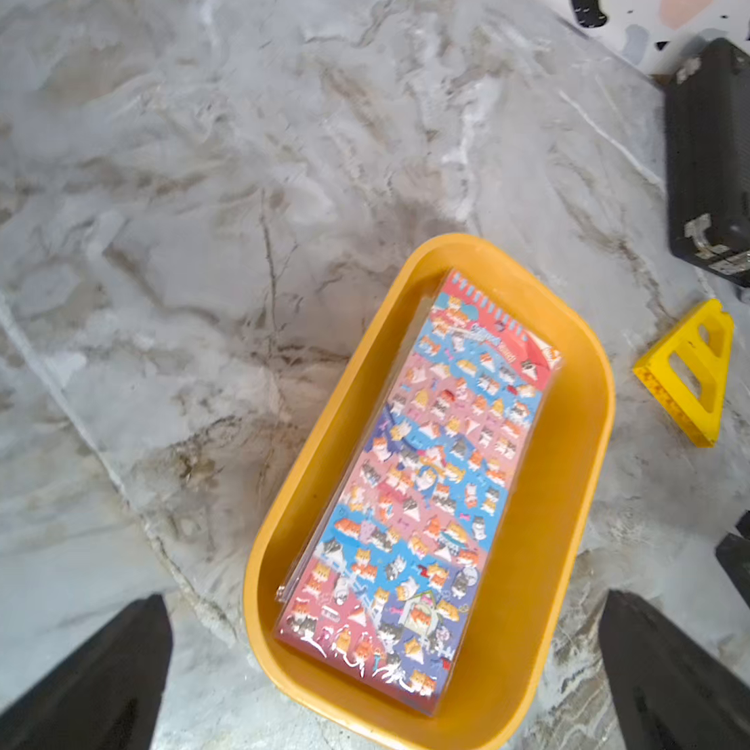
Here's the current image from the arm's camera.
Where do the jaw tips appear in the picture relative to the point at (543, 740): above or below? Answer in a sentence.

The jaw tips appear above the point at (543, 740) in the picture.

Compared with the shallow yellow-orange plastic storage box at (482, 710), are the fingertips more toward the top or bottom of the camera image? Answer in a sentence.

The fingertips are closer to the top edge than the shallow yellow-orange plastic storage box at (482, 710).

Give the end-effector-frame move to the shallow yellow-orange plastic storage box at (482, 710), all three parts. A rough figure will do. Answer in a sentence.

Shift 2 inches right, 7 inches down and 3 inches forward.

